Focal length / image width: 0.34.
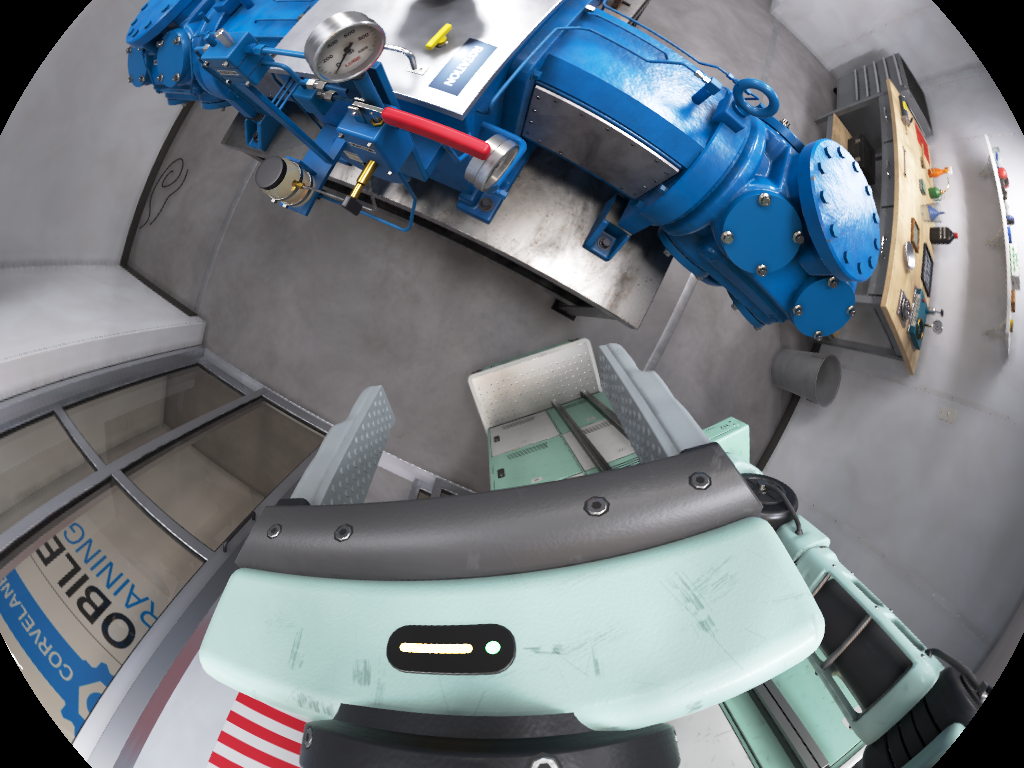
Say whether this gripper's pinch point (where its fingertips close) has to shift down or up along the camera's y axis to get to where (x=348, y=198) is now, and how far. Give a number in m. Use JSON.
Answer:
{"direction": "up", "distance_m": 0.239}

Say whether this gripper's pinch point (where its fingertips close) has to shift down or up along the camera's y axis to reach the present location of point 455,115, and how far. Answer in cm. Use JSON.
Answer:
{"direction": "up", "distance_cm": 37.3}

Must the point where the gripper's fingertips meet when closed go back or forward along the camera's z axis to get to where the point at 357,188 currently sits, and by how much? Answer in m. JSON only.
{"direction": "forward", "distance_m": 0.216}

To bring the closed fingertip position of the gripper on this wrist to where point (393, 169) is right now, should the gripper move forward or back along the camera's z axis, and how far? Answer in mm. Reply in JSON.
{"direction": "forward", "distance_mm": 227}

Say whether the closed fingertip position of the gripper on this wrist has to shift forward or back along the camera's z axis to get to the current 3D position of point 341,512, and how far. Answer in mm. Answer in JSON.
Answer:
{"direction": "back", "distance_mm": 87}

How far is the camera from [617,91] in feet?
1.375

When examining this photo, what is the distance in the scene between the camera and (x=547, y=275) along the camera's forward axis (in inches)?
35.72

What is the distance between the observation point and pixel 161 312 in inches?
46.07

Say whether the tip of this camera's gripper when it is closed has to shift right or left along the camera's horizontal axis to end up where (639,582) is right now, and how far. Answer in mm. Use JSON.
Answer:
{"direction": "right", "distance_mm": 28}

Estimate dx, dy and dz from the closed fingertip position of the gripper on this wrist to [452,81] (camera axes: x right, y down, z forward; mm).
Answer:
(-75, -429, 195)

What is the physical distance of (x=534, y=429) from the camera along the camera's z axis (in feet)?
4.423

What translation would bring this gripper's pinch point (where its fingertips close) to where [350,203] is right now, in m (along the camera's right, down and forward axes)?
(-0.201, -0.235, 0.218)

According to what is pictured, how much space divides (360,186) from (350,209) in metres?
0.034

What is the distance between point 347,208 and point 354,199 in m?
0.016

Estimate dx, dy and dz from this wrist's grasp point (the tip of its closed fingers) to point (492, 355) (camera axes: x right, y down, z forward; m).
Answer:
(-0.084, -0.137, 1.493)

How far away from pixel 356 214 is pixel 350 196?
0.044 meters

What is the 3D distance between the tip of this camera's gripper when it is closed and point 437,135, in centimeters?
27.5

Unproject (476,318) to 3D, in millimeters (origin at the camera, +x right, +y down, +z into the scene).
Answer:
(-168, -310, 1600)

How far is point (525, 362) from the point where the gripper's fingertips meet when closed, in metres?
1.357

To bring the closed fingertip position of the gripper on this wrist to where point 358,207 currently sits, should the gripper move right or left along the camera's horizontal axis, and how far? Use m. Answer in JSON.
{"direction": "left", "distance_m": 0.202}
